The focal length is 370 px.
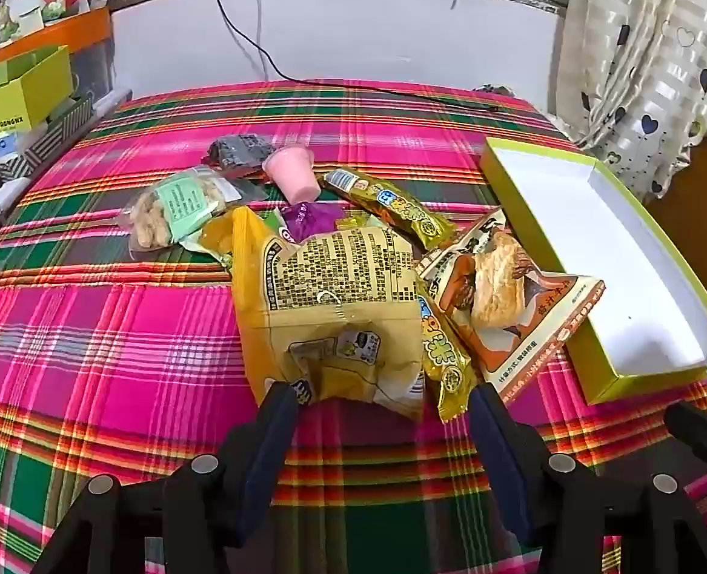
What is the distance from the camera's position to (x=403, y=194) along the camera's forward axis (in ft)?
0.92

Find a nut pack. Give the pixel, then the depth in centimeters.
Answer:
[176, 211], 25.0 centimeters

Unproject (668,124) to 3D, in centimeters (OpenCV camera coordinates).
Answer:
(76.4, -41.3, 60.4)

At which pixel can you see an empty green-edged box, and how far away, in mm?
[594, 260], 269 mm

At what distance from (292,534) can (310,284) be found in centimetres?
11.2

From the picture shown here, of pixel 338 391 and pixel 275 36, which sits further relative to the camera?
pixel 275 36

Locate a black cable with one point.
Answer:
(321,84)

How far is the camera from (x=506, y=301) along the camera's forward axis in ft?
0.59

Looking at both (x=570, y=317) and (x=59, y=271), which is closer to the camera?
(x=570, y=317)

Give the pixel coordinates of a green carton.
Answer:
(0, 102)

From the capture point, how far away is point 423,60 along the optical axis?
2.275 ft

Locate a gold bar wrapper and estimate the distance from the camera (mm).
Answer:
(446, 369), 179 mm

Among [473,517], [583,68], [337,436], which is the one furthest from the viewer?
[583,68]

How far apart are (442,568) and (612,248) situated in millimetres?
302

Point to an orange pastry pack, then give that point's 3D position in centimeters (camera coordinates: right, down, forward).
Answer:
(509, 302), at (8.0, 0.8, 17.9)

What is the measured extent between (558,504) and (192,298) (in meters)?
0.23

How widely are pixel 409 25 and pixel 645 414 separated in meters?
0.79

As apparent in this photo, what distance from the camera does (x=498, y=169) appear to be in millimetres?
313

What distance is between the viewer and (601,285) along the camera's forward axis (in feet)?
0.57

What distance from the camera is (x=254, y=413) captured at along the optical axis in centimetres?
17.9

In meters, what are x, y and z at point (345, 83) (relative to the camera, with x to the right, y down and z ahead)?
(-0.019, -0.343, 0.562)

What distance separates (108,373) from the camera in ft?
0.61

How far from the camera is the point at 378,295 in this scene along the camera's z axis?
149 millimetres
